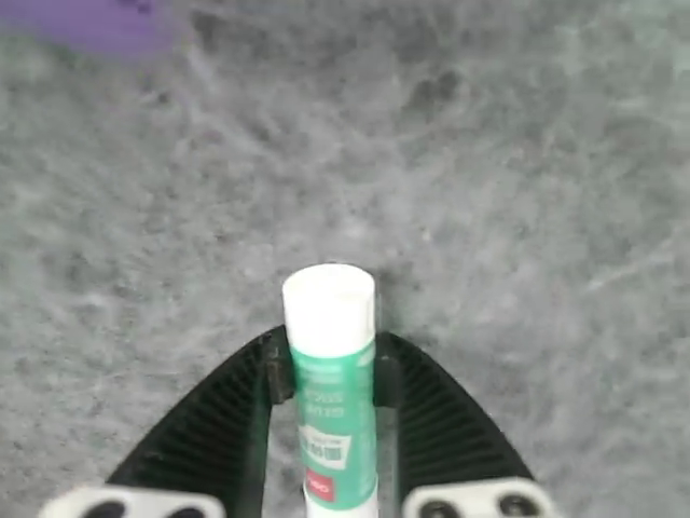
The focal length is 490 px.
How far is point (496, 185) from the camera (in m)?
0.122
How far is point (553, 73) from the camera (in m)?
0.109
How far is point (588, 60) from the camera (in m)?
0.108
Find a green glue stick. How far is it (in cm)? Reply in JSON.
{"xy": [327, 297], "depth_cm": 10.8}
